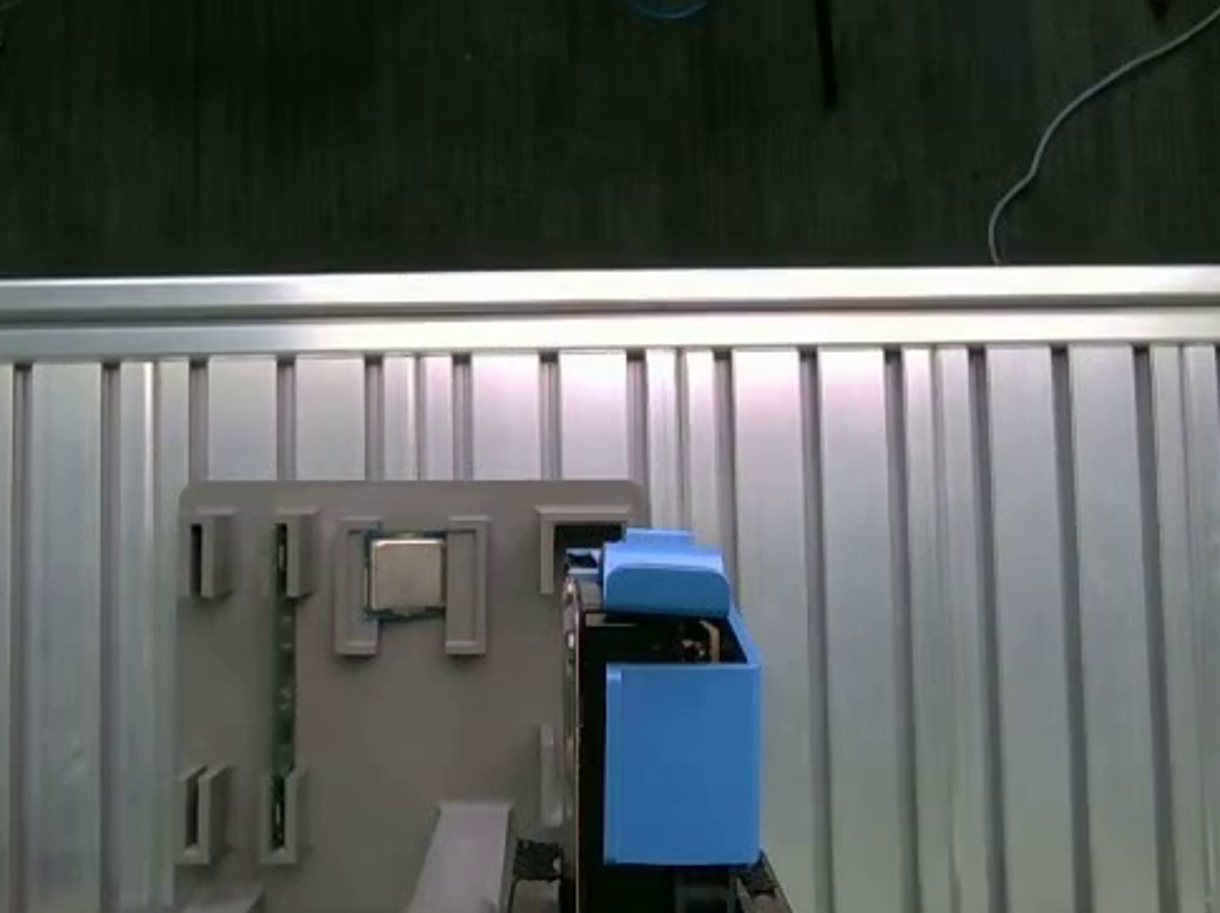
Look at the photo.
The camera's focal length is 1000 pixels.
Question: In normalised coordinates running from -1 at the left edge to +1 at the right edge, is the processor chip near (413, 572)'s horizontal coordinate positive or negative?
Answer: negative

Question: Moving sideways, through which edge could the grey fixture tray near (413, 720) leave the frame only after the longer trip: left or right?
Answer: right

